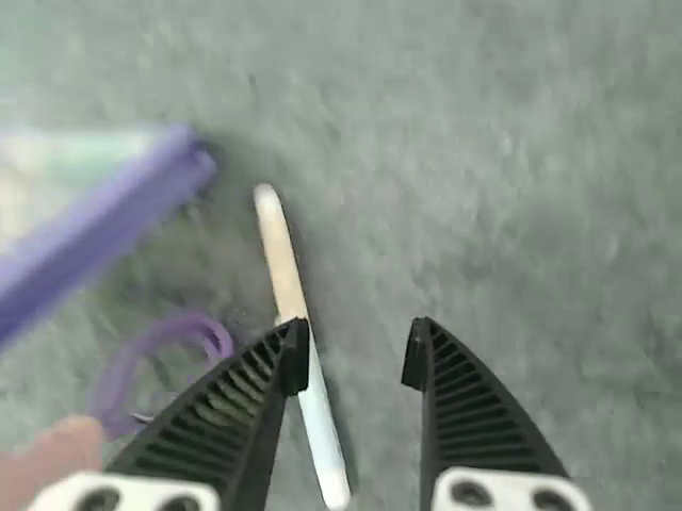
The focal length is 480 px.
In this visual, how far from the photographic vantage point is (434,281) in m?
0.209

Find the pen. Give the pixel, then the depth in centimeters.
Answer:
[278, 256], 21.6 centimeters

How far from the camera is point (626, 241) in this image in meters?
0.196

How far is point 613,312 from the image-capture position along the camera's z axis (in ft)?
0.629

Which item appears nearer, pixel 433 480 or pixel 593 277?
pixel 433 480

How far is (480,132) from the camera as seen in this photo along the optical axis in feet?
0.715

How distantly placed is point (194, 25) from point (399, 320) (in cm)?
19.8

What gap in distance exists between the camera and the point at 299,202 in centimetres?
23.0

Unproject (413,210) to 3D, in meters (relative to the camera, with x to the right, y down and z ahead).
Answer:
(0.028, -0.021, 0.217)

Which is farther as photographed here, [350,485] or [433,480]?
[350,485]

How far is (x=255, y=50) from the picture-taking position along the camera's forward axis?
0.254 m

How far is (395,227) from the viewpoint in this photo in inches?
8.55

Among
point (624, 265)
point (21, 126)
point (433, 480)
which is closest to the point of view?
point (433, 480)

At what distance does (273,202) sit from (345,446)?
0.372ft

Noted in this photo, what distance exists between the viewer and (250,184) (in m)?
0.237

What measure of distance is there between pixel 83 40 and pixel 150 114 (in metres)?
0.073

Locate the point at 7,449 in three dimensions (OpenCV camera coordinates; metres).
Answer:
(-0.171, 0.097, 0.238)

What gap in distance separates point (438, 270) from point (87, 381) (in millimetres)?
177
